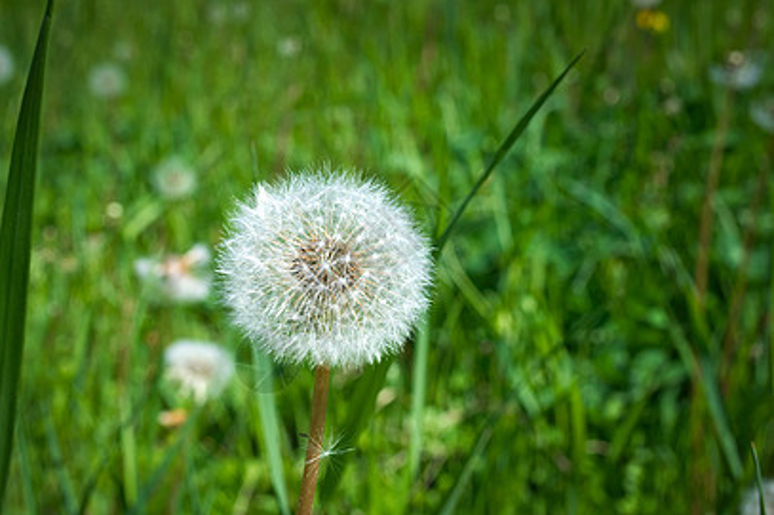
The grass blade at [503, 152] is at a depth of 0.282 meters.
